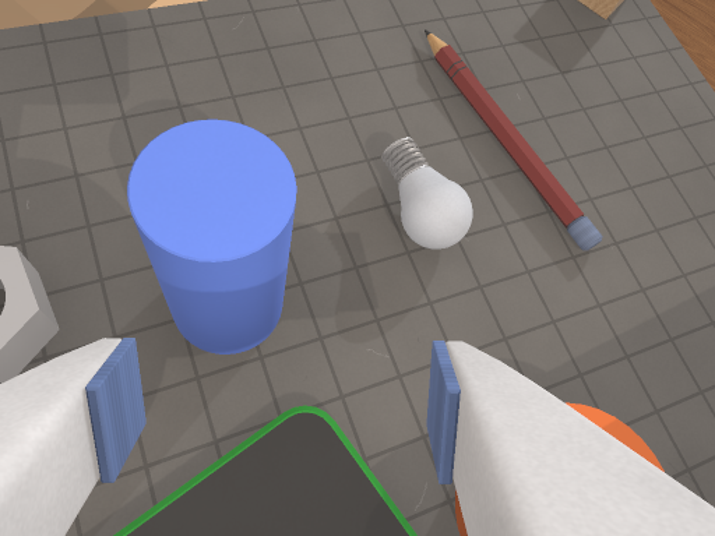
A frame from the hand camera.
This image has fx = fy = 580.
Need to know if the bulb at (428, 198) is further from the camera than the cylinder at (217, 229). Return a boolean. True
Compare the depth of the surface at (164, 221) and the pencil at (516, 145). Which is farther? The pencil at (516, 145).
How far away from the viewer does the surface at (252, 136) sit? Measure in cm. 11.7 cm.
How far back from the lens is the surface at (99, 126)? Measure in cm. 18.6 cm.
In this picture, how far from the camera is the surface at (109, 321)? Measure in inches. 6.4 in.
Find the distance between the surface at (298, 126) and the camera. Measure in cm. 19.8 cm.
